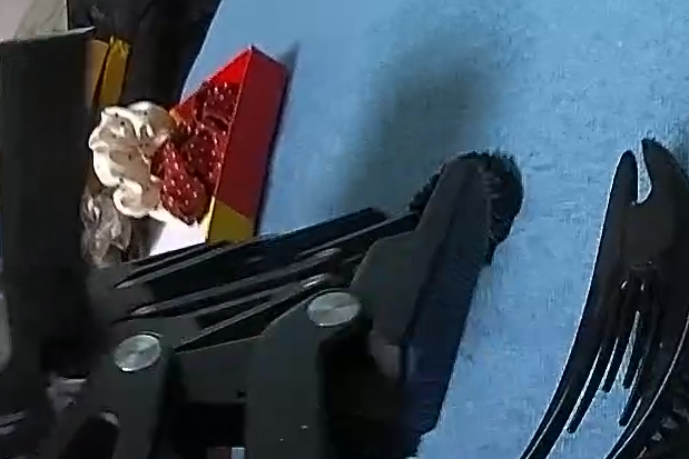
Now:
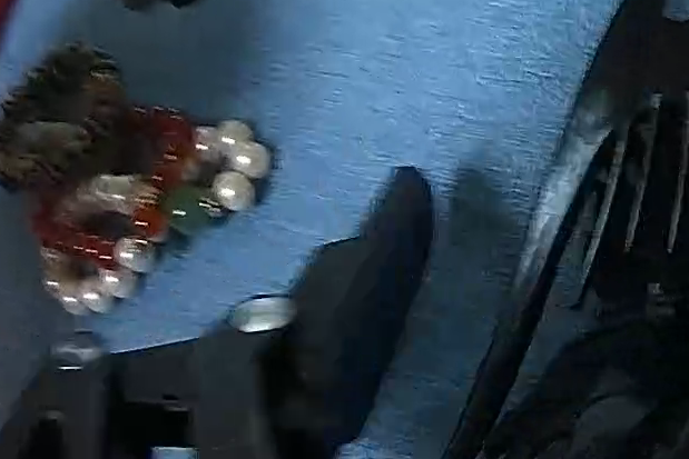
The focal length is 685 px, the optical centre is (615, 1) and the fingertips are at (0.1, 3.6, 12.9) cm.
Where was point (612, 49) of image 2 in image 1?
[606, 241]
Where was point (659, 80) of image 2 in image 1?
[632, 257]
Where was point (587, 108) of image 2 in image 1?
[593, 300]
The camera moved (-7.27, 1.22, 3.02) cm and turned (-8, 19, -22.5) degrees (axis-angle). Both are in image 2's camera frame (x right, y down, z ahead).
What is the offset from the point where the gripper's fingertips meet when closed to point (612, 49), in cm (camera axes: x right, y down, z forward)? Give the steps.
Same point in image 1: (606, 241)
Lens distortion: small
Without the rotation = (606, 241) rotated by (8, -19, 22.5) degrees = (300, 86)
Shift in x = 300 - 612 = -312 px
Pixels from centre = 300 - 615 = -315 px
Depth = (focal length * move right - pixels from centre * move ahead) / shift = (685 * (-7.27) - (-315) * 3.02) / (-312) = (-4979.95 - (-951.3)) / (-312) = -4028.65 / (-312) = 12.9 cm
Right of the camera = (x - centre x) * depth / focal length = (612 - 615) * 12.9 / 685 = -0.1 cm
Down from the camera = (y - centre y) * depth / focal length = (49 - 1) * 12.9 / 685 = 0.9 cm
From the fingertips = (right, down, depth) - fingertips = (-0.1, 0.9, 12.9) - (0.1, 3.6, 12.9) = (-0.2, -2.7, 0.0) cm
Between the fingers? no
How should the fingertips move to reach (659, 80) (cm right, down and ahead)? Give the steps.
Same point in image 1: (632, 257)
Lens distortion: small
Without the rotation = (632, 257) rotated by (8, -19, 22.5) degrees = (322, 110)
Shift in x = 322 - 659 = -337 px
Pixels from centre = 322 - 615 = -293 px
Depth = (focal length * move right - pixels from centre * move ahead) / shift = (685 * (-7.27) - (-293) * 3.02) / (-337) = (-4979.95 - (-884.86)) / (-337) = -4095.09 / (-337) = 12.2 cm
Right of the camera = (x - centre x) * depth / focal length = (659 - 615) * 12.2 / 685 = 0.8 cm
Down from the camera = (y - centre y) * depth / focal length = (80 - 1) * 12.2 / 685 = 1.4 cm
From the fingertips = (right, down, depth) - fingertips = (0.8, 1.4, 12.2) - (0.1, 3.6, 12.9) = (0.7, -2.2, -0.7) cm
Between the fingers? no
